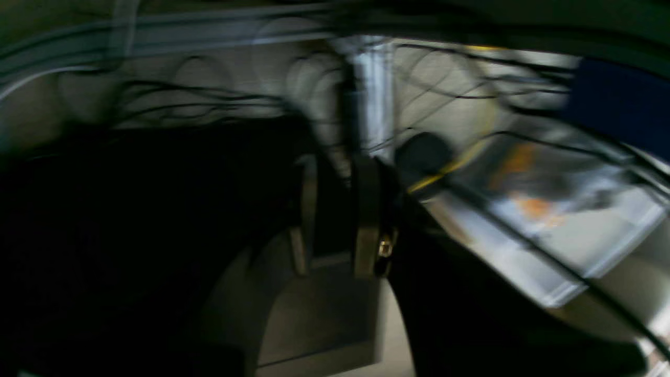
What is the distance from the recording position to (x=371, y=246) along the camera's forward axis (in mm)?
92

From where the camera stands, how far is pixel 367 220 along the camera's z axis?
9.1 centimetres

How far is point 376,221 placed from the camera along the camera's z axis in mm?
91

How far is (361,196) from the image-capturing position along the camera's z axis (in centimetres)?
9.3

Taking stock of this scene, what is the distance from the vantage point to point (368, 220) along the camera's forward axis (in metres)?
0.091
